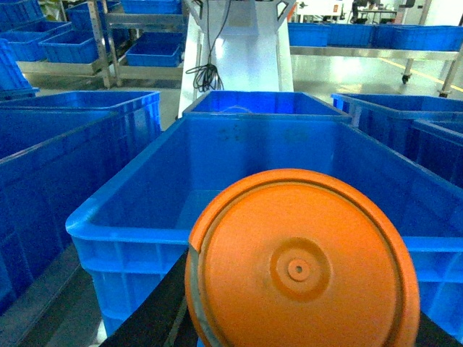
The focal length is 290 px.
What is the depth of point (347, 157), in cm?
52.3
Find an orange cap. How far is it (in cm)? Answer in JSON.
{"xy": [298, 263], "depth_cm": 6.2}
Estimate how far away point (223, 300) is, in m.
0.063
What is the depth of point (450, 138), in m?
0.483
